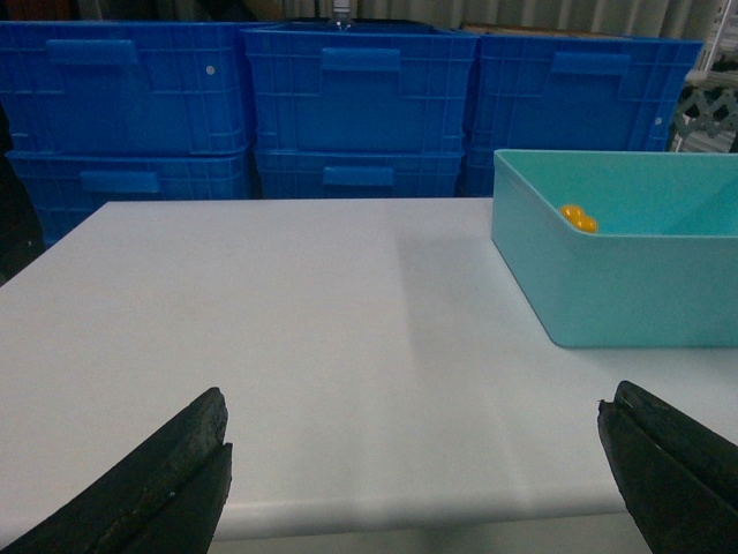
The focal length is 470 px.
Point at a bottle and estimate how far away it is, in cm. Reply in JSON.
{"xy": [341, 22], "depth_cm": 85.6}
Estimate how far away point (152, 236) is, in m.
0.541
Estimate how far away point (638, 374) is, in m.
0.343
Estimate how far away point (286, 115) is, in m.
0.647
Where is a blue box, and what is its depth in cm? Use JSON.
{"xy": [373, 87], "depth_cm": 62.8}
